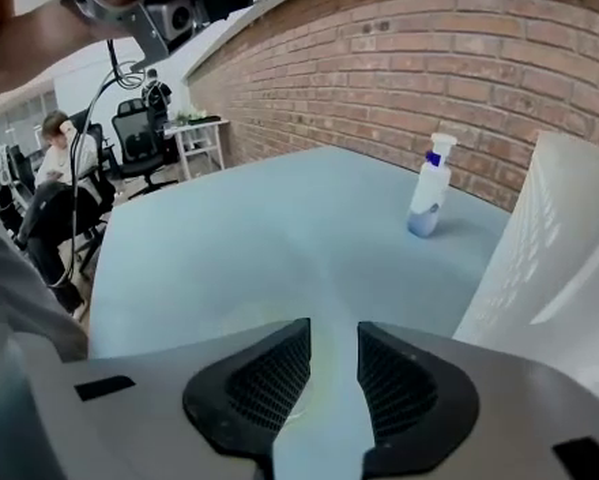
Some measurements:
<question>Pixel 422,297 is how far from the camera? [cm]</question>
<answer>about 21.7 centimetres</answer>
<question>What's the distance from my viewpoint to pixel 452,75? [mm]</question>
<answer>about 316 millimetres</answer>
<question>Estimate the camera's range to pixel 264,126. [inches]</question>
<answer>about 46.6 inches</answer>
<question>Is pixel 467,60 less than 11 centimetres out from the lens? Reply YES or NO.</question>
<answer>NO</answer>
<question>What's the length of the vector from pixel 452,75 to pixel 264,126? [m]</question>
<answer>about 1.097 metres</answer>
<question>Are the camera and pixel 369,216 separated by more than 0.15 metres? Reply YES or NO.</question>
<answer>YES</answer>
